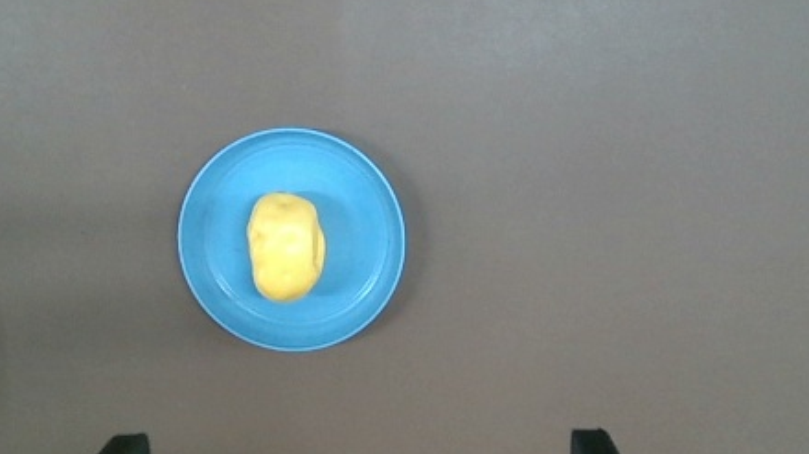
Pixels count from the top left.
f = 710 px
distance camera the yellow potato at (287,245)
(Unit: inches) It's roughly 23.0 in from the lens.
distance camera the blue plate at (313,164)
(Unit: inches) It's roughly 24.7 in from the lens.
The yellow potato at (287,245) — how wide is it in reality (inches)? About 2.4 in, judging by the image.
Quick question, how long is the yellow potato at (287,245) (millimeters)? It comes to about 90 mm.
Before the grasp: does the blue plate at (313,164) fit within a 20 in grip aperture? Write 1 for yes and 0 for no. 1
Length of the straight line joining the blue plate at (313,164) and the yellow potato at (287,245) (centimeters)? The distance is about 8.1 cm.
